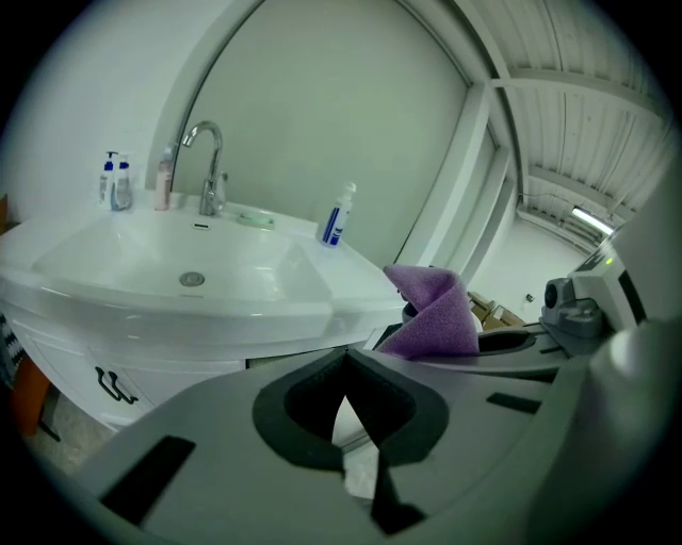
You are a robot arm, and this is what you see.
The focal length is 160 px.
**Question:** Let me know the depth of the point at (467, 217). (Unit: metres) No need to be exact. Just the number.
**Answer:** 1.67

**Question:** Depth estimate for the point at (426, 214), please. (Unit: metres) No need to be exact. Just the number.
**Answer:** 1.19

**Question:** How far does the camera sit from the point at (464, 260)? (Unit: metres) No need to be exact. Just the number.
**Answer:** 1.80

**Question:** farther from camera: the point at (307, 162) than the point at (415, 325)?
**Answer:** Yes.

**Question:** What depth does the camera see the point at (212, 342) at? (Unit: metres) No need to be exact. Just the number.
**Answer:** 0.14

